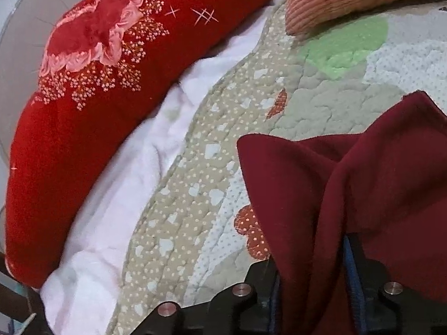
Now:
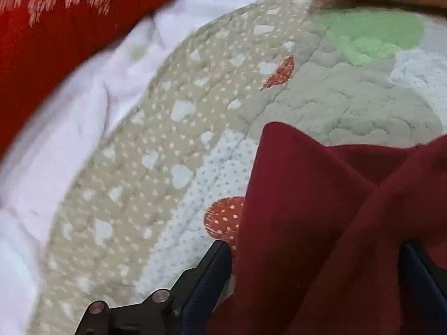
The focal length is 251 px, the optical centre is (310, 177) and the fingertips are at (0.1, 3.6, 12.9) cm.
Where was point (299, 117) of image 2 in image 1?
[293, 134]
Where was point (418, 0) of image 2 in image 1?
[378, 1]
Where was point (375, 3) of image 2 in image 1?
[344, 18]
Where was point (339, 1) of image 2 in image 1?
[311, 30]
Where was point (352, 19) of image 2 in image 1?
[325, 41]
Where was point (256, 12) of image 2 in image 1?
[253, 60]
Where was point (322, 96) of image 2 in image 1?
[310, 113]
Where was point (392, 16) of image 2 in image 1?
[359, 25]
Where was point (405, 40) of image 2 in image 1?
[372, 42]
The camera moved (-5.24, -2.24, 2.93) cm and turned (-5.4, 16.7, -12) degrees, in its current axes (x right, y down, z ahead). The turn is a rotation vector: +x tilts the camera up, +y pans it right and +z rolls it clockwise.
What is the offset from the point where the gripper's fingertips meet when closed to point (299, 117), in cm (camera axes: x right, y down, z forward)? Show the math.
Same point in image 1: (293, 134)
Lens distortion: small
Without the rotation = (293, 134) rotated by (5.4, -16.7, 12) degrees = (228, 95)
Parallax in x = 228 − 299 = -71 px
Pixels from centre = 228 − 310 = -82 px
Depth = (focal length × move right − pixels from centre × move ahead) / parallax = (251 × (-5.24) − (-82) × 2.93) / (-71) = (-1315.24 − (-240.26)) / (-71) = -1074.98 / (-71) = 15.1 cm
Right of the camera = (x − centre x) × depth / focal length = (299 − 310) × 15.1 / 251 = -0.7 cm
Down from the camera = (y − centre y) × depth / focal length = (117 − 177) × 15.1 / 251 = -3.6 cm
Offset = (right, down, depth) − fingertips = (-0.7, -3.6, 15.1) − (0.1, 3.6, 12.9) = (-0.8, -7.2, 2.2) cm
Would the fingertips close on that exact spot? no
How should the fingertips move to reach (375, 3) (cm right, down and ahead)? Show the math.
Same point in image 1: (344, 18)
Lens distortion: significant, but it mostly cancels in the depth
Without the rotation = (344, 18) rotated by (5.4, -16.7, 12) degrees = (307, -11)
Parallax in x = 307 − 375 = -68 px
Pixels from centre = 307 − 310 = -3 px
Depth = (focal length × move right − pixels from centre × move ahead) / parallax = (251 × (-5.24) − (-3) × 2.93) / (-68) = (-1315.24 − (-8.79)) / (-68) = -1306.45 / (-68) = 19.2 cm
Right of the camera ≈ 6.2 cm
Down from the camera ≈ -16.9 cm
Offset = (right, down, depth) − fingertips = (6.2, -16.9, 19.2) − (0.1, 3.6, 12.9) = (6.1, -20.5, 6.3) cm
Would the fingertips close on that exact spot? no
